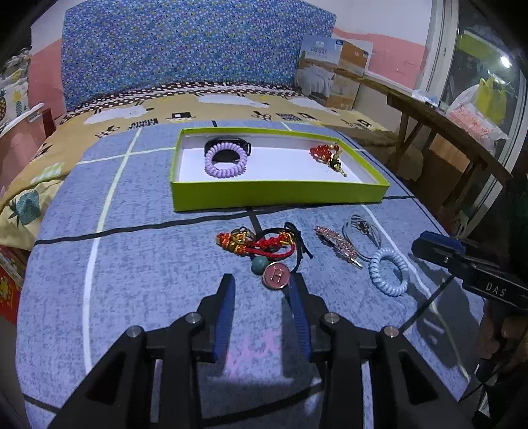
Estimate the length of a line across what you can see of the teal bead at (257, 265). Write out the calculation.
Actual size ≈ 1.5 cm
Endpoints: (253, 272), (264, 256)
Size in pixels = √((264 - 253)² + (272 - 256)²) = 19 px
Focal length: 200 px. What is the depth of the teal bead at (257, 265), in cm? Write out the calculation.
Depth = focal length · actual size / size in pixels = 200 · 1.5 / 19 = 15.8 cm
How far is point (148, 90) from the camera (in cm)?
87.1
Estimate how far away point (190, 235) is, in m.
0.170
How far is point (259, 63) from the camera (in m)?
1.086
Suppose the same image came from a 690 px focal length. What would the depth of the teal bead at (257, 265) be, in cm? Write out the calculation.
Depth = focal length · actual size / size in pixels = 690 · 1.5 / 19 = 54.5 cm
